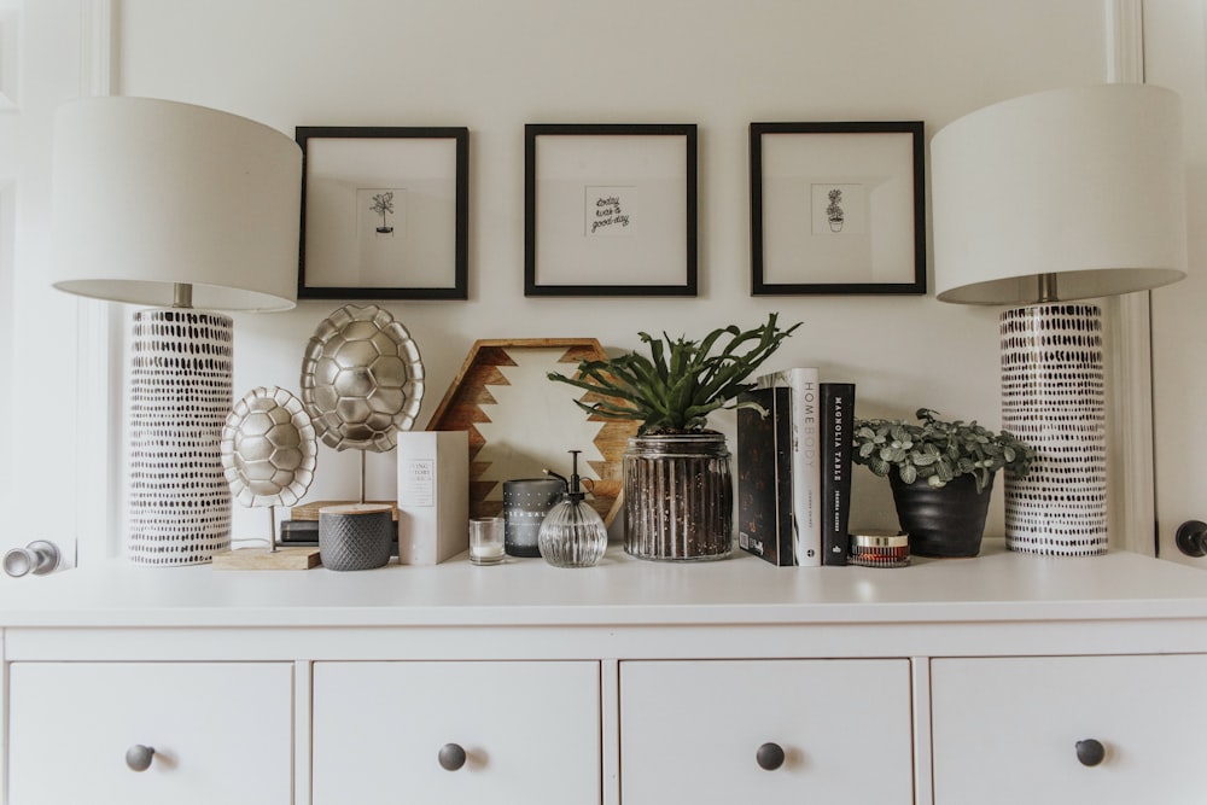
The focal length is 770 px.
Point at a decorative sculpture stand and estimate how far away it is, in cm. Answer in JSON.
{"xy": [269, 471], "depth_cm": 102.8}
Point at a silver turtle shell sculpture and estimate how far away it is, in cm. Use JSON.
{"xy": [362, 379], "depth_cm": 115.8}
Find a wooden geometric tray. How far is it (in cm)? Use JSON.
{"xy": [531, 420], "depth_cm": 126.8}
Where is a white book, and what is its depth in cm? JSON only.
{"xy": [803, 459], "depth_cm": 104.5}
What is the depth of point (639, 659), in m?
0.858
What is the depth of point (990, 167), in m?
1.021
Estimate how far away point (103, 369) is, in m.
1.259
